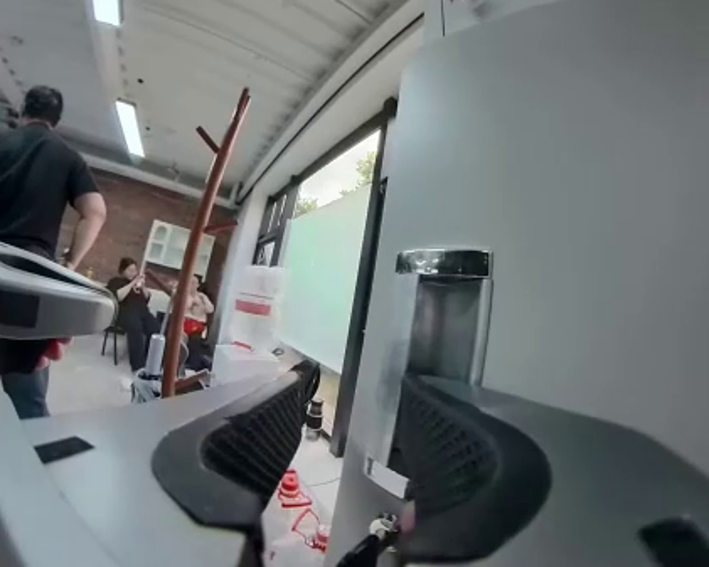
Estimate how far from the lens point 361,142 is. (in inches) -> Around 77.1 inches.
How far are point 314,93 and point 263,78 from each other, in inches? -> Best guess: 20.4 inches.
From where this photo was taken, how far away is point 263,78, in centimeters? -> Roughly 176.3 centimeters.
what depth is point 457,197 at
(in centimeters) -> Around 12.0 centimeters.
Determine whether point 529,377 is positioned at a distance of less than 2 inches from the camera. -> No.
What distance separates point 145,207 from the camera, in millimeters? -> Somewhere near 3430 millimeters.
